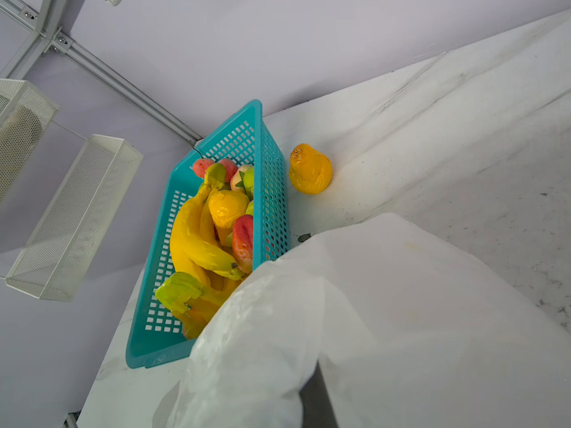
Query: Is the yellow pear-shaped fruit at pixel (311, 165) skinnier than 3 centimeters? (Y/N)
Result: N
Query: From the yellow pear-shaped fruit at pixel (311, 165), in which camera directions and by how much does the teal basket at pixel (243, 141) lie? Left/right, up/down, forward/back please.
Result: left 11.9 centimeters, then up 6.0 centimeters, then forward 13.1 centimeters
